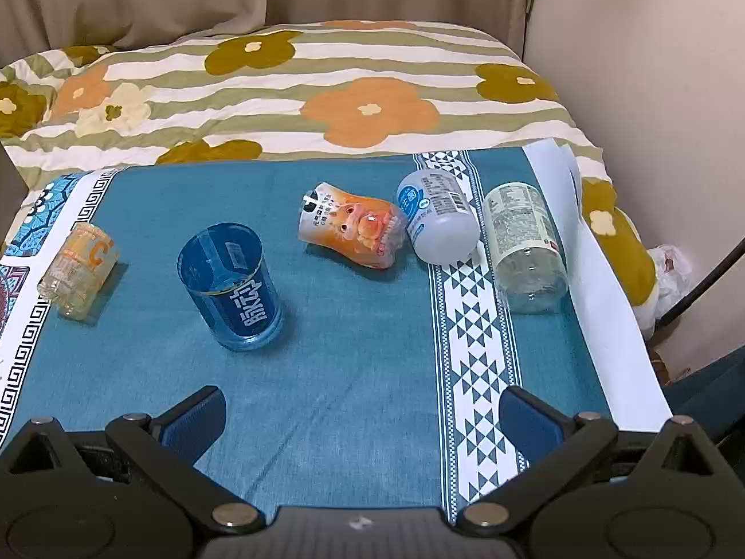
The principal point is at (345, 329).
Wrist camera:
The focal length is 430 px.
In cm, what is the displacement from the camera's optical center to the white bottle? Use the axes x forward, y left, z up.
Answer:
35.5, -6.5, 5.9
